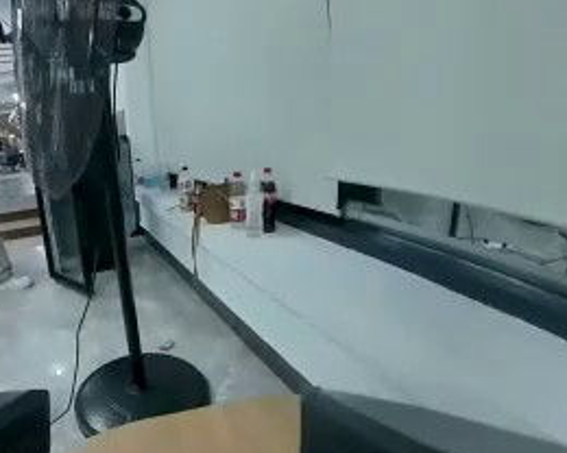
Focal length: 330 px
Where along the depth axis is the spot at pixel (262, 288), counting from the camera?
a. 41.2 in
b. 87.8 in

a.

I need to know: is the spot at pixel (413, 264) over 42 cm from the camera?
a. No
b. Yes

b.

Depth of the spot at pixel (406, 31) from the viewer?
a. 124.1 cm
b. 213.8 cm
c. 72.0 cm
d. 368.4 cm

c.

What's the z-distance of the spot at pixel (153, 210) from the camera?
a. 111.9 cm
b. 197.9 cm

b.

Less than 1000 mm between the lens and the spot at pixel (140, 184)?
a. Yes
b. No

b.

